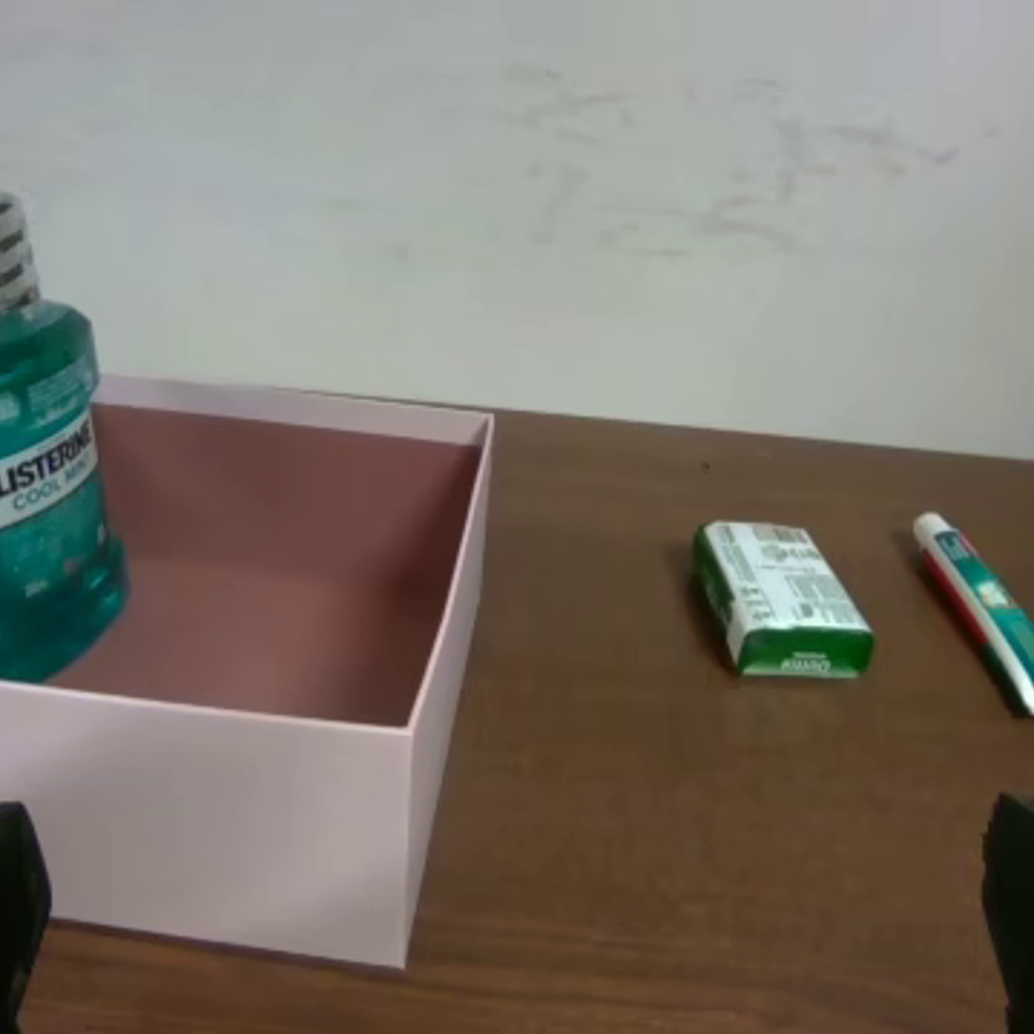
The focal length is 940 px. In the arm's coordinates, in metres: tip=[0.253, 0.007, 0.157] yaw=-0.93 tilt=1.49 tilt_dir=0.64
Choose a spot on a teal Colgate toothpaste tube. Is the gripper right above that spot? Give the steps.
Teal Colgate toothpaste tube: at (1032, 670)
Going straight down, the gripper lands: below the image
Gap right in the image ≈ 0.242 m
Gap up in the image ≈ 0.250 m
Image right, in the arm's axes = (cos(yaw), sin(yaw)) = (cos(-0.93), sin(-0.93)) = (0.598, -0.802)
Image up, in the arm's axes = (-sin(yaw), cos(yaw)) = (0.802, 0.598)
Move = gap right * image right + gap up * image up = 0.242 * (0.598, -0.802) + 0.250 * (0.802, 0.598) = (0.345, -0.045) m
New position = tip + move = (0.253, 0.007) + (0.345, -0.045) = (0.598, -0.038) m
Length of the move = sqrt(0.345^2 + (-0.045)^2) = 0.348 m
Lined up (within 0.02 m)? 0.348 >= 0.02, so no
